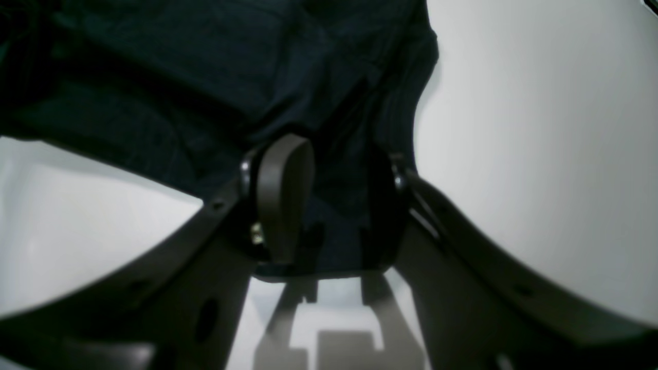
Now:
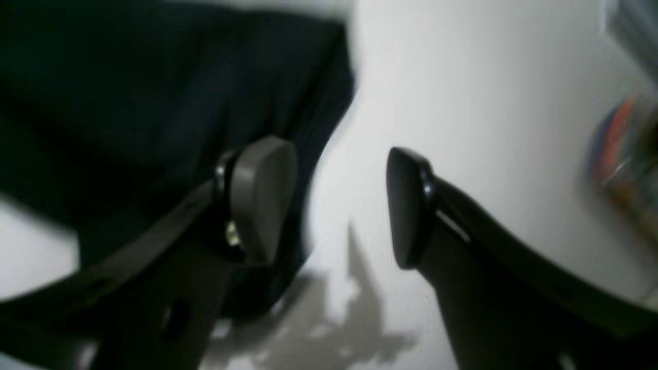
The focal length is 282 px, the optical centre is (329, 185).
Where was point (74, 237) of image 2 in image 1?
[200, 199]
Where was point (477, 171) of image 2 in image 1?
[588, 118]
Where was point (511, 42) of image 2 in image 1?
out of view
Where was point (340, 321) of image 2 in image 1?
hidden
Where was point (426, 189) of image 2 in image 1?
on the gripper
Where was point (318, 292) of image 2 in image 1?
hidden
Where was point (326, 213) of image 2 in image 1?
[434, 167]
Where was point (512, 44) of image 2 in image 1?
out of view
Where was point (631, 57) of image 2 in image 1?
out of view
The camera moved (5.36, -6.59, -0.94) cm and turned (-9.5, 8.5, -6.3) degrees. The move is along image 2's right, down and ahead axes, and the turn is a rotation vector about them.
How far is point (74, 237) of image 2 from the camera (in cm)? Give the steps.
Same point in image 1: (200, 199)
Lens distortion: small
Without the rotation = (200, 199) rotated by (9.5, -8.5, 6.3) degrees = (145, 133)
Shift in y = 133 - 237 = -104 px
Pixels from centre = 133 - 185 = -52 px
Depth = (focal length * move down - pixels from centre * move ahead) / shift = (282 * (-6.59) - (-52) * (-0.94)) / (-104) = (-1858.38 - 48.88) / (-104) = -1907.26 / (-104) = 18.3 cm
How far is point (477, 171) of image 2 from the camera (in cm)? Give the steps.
Same point in image 1: (588, 118)
Lens distortion: small
Without the rotation = (588, 118) rotated by (9.5, -8.5, 6.3) degrees = (536, 102)
Shift in y = 102 - 171 = -69 px
Pixels from centre = 102 - 185 = -83 px
Depth = (focal length * move down - pixels from centre * move ahead) / shift = (282 * (-6.59) - (-83) * (-0.94)) / (-69) = (-1858.38 - 78.02) / (-69) = -1936.4 / (-69) = 28.1 cm
